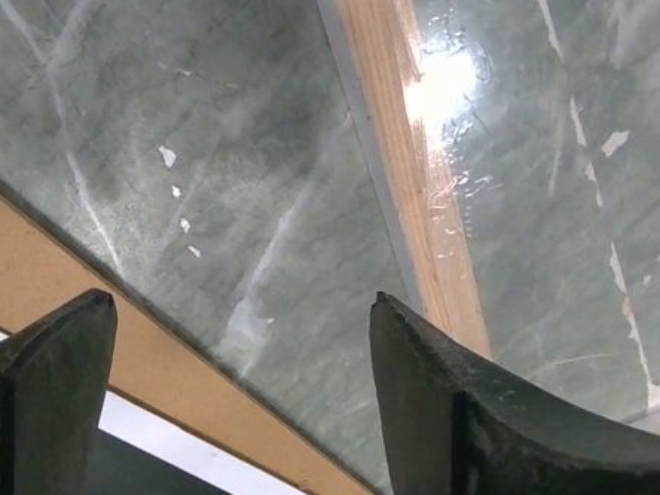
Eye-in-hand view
(1) I want to know how far the point at (336, 0) is from the camera.
(A) 6.6 cm (B) 4.4 cm (C) 15.0 cm (D) 9.9 cm
Solution: (C)
(2) Is distance camera to the point at (463, 437) smaller than 4.6 cm?
(A) No (B) Yes
Solution: (A)
(3) Which one is closer up, the point at (177, 191) or the point at (518, 251)?
(A) the point at (177, 191) (B) the point at (518, 251)
Solution: (A)
(4) Which is farther from the spot the photo was taken from, the point at (651, 217) or the point at (419, 405)?
(A) the point at (651, 217) (B) the point at (419, 405)
Solution: (A)
(5) Could you tell me how far apart the point at (463, 437) and the point at (651, 217) really are?
(A) 27.3 cm (B) 46.2 cm (C) 16.1 cm (D) 9.5 cm
Solution: (C)
(6) How far does the point at (506, 323) lie from the point of view of this shot?
(A) 22.6 cm (B) 6.5 cm (C) 42.1 cm (D) 12.1 cm
Solution: (A)
